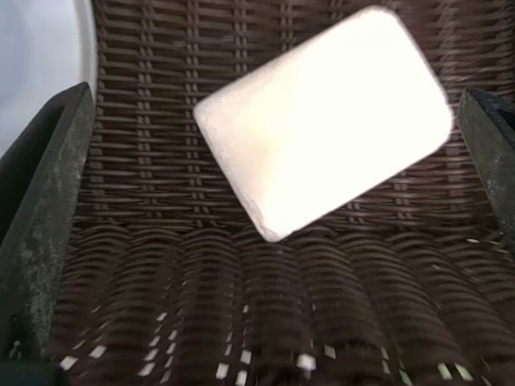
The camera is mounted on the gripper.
Side to side, the width of the pale white soap-like block is about 0.060 meters.
The camera sees the pale white soap-like block at a depth of 0.196 meters.
Taking its longest dimension, the pale white soap-like block measures about 0.086 meters.
